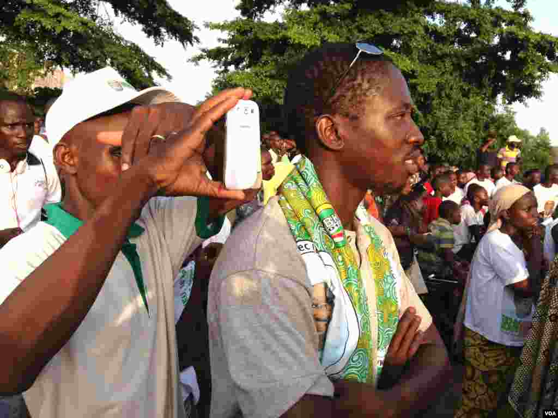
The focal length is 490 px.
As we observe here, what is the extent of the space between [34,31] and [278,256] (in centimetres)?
1533

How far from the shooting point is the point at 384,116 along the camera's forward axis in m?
1.64

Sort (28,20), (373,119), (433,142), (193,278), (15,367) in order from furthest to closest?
(433,142) → (28,20) → (193,278) → (373,119) → (15,367)

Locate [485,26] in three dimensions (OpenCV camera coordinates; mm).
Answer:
(7490, -6639, 17734)

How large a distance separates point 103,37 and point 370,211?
43.2 ft

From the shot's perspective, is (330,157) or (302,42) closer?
(330,157)

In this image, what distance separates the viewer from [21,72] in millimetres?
12898

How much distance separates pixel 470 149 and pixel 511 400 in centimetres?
1556

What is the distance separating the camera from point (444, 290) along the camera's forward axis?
6.07 meters

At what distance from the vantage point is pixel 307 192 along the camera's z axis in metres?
1.60

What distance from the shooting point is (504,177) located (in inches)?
445

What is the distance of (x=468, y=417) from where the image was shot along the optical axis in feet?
12.1

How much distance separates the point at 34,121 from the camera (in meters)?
3.81

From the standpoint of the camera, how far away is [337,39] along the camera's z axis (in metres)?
16.0

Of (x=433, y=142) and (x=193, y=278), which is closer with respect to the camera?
(x=193, y=278)

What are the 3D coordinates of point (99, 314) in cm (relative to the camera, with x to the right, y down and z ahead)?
(-52, 31, 142)

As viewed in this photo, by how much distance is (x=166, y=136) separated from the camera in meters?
1.21

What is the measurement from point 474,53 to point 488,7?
1982mm

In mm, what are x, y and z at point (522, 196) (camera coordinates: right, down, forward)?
(1906, -96, 3816)

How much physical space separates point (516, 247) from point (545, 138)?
1035 inches

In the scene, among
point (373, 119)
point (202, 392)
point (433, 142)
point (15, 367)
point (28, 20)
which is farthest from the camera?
point (433, 142)

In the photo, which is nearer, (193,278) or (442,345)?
(442,345)

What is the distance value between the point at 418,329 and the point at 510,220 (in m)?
2.37
